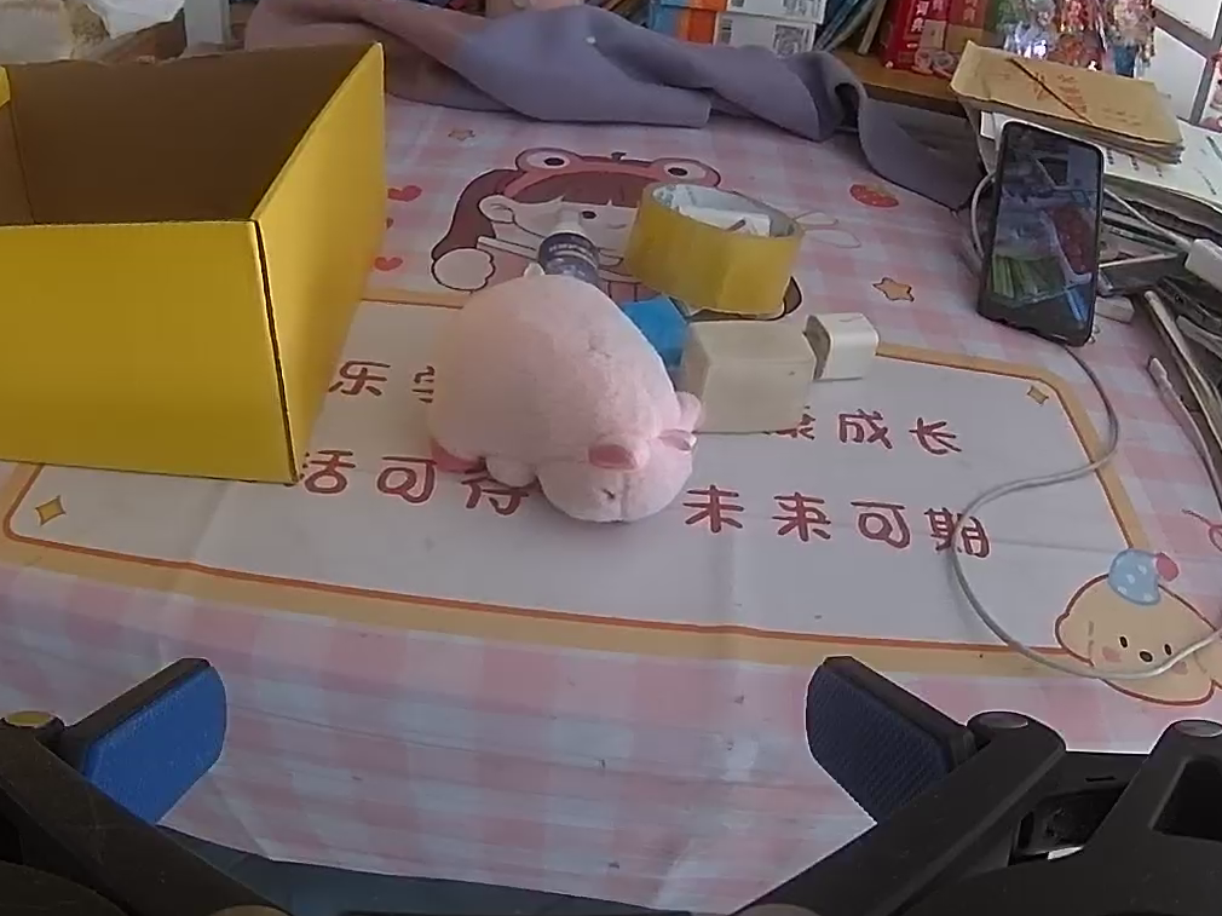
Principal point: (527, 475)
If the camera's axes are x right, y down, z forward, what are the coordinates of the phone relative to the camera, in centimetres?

(33.4, -14.1, 48.5)

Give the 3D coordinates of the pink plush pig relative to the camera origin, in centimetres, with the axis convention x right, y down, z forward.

(1.5, -2.1, 31.7)

